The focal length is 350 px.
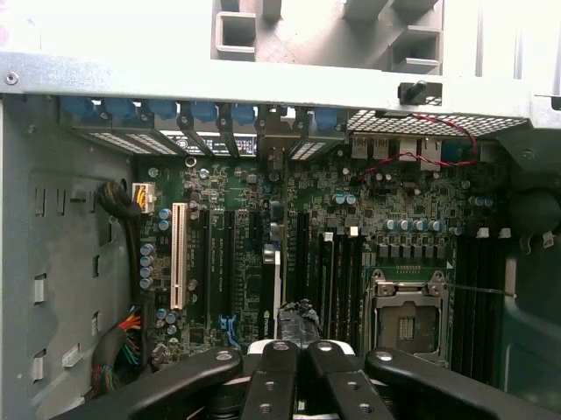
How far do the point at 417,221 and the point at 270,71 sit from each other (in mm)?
211

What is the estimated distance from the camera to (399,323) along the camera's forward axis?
30.2cm

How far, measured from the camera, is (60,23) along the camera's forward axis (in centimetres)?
29.5

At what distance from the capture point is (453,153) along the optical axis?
0.297 m

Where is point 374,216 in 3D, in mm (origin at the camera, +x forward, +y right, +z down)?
(300, 83, 2)

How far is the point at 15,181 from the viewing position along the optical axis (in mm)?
148

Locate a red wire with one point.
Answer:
(423, 158)

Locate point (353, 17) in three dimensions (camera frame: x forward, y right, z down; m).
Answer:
(0.307, 0.066, -0.177)

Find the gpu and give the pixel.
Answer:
(266, 306)

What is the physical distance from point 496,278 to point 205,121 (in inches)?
11.37

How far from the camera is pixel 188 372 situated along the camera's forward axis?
0.090m

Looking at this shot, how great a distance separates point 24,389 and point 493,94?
25.1 centimetres

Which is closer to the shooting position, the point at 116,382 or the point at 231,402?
the point at 231,402

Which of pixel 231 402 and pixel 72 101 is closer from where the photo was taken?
pixel 231 402

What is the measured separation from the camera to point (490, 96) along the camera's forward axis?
0.149 meters

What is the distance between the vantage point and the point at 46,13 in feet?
0.966

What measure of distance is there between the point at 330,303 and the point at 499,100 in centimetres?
20.0

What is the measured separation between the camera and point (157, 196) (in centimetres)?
28.7

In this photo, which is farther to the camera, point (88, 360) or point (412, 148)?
point (412, 148)
